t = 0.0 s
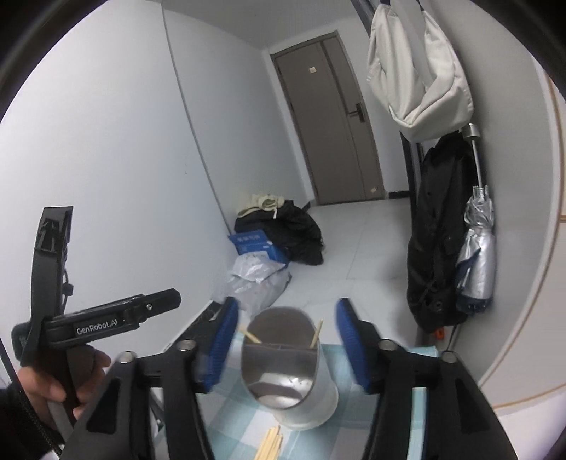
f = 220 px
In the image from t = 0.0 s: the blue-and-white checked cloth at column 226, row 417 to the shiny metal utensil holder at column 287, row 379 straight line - 6.6 in
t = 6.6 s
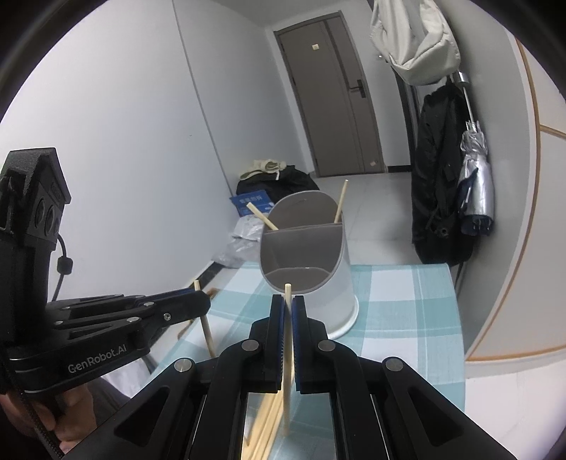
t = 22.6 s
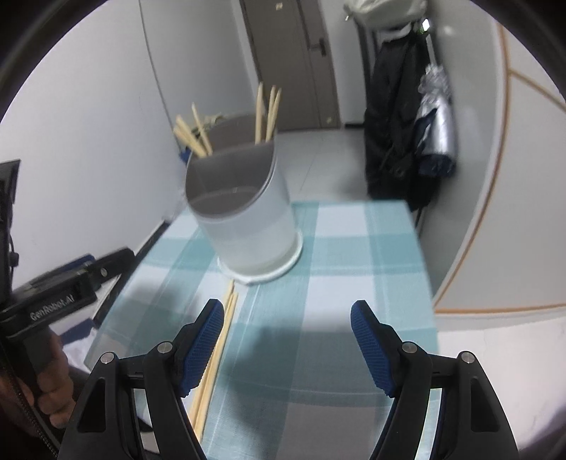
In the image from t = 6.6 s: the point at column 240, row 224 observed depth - 54.8 in
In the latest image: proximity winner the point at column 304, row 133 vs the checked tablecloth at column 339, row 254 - the checked tablecloth at column 339, row 254
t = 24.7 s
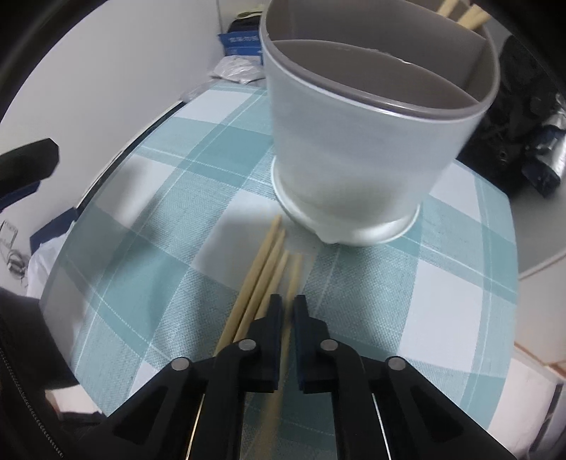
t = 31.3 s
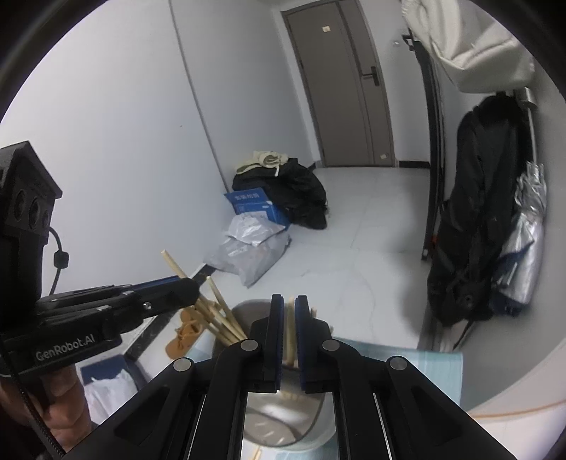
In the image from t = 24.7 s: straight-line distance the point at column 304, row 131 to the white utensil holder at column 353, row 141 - 0.8 in
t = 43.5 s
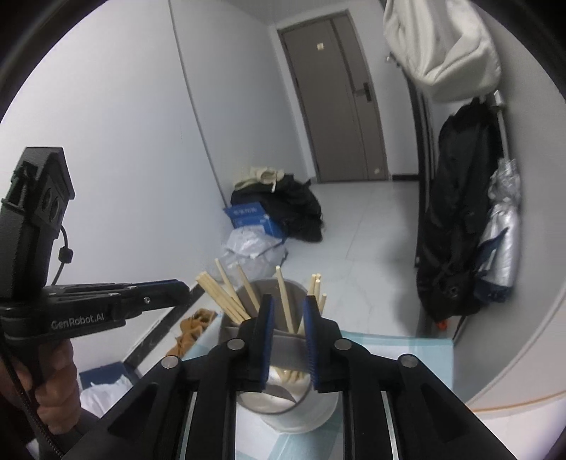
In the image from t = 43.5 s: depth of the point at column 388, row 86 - 60.5 in
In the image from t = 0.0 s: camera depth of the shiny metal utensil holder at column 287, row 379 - 10.0 in
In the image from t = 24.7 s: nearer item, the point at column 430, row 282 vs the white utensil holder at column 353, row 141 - the white utensil holder at column 353, row 141
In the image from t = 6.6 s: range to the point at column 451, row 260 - 16.8 in
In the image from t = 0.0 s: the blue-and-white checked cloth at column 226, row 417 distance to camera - 11.2 in
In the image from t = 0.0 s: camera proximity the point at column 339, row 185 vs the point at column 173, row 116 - the point at column 173, row 116
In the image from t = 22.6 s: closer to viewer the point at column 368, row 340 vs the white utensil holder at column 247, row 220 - the point at column 368, row 340
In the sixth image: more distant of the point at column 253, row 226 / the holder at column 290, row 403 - the point at column 253, row 226
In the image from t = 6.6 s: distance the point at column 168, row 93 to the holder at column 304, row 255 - 51.0 in
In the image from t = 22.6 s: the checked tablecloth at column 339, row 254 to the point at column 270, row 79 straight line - 97.5 in
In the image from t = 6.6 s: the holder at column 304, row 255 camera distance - 10.9 in
